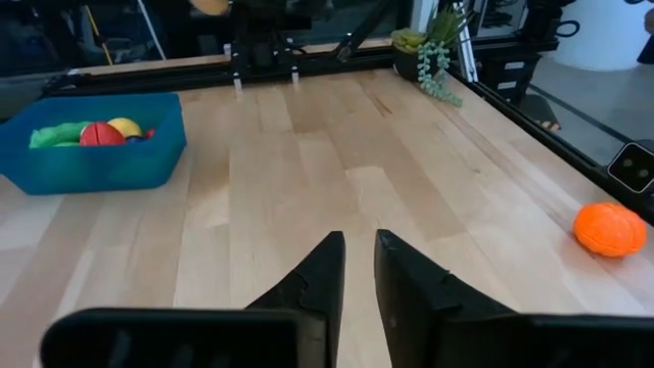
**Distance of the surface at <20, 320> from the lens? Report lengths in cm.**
Somewhere near 26.5 centimeters.

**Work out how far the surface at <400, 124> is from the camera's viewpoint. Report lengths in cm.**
49.5 centimeters.

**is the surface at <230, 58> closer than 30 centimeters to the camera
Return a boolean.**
false

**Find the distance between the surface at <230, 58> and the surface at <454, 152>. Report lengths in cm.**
My estimate is 49.9 centimeters.

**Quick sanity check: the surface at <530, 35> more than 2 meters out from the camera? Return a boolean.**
false

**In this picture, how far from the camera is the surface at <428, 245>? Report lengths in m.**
Somewhere near 0.317 meters.

